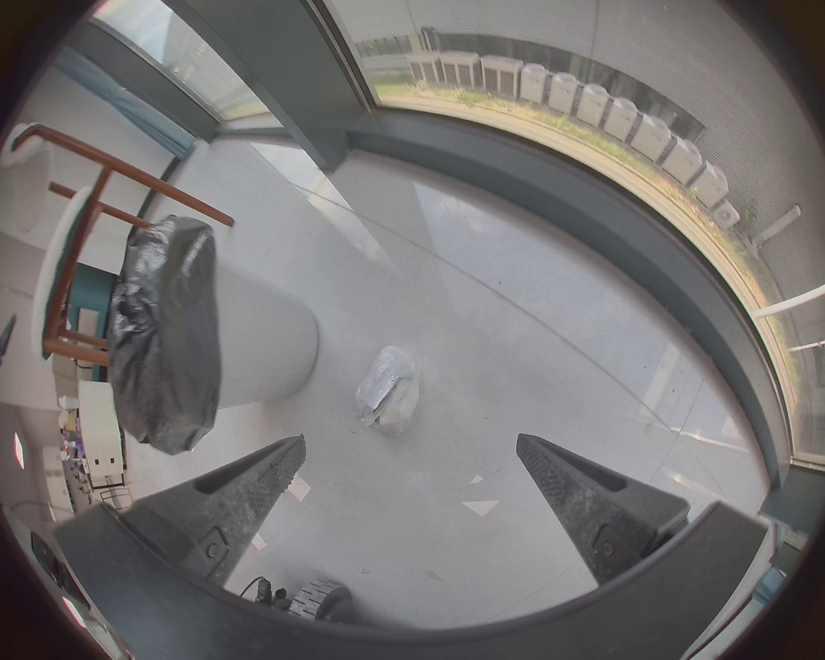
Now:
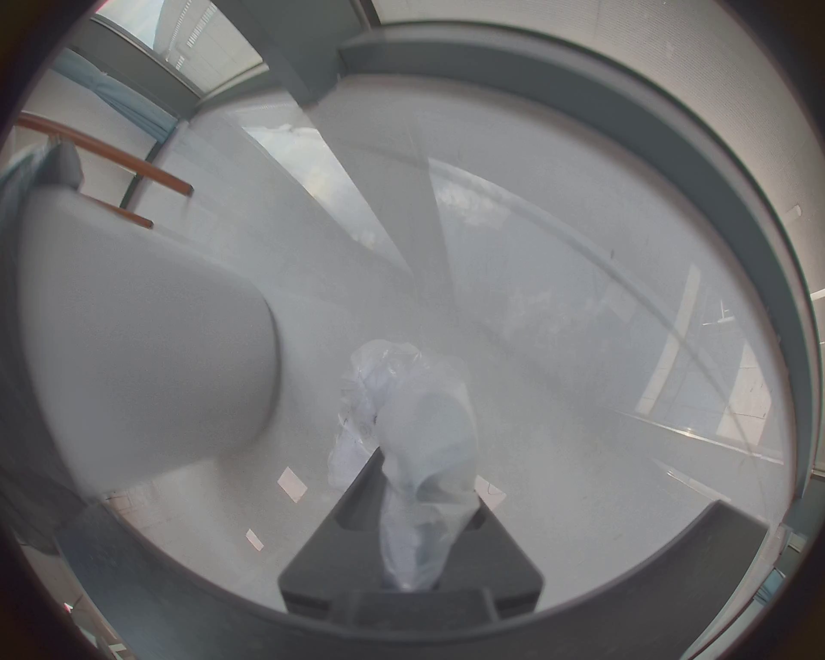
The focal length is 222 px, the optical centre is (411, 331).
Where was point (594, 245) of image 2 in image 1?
[492, 280]
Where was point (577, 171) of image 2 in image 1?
[491, 233]
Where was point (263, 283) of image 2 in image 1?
[308, 299]
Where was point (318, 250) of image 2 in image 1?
[342, 282]
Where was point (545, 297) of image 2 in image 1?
[459, 310]
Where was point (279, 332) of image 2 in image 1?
[319, 328]
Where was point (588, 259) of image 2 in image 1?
[487, 288]
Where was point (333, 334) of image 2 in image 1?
[351, 329]
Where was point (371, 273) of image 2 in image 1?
[372, 297]
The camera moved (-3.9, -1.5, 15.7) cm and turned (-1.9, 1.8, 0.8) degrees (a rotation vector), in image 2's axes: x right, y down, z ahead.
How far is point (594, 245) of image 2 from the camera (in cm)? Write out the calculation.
Same point in image 1: (492, 280)
Lens distortion: too large to triangulate
Depth ≈ 13.4 cm
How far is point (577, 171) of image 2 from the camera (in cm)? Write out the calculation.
Same point in image 1: (491, 233)
Lens distortion: too large to triangulate
Depth ≈ 13.7 cm
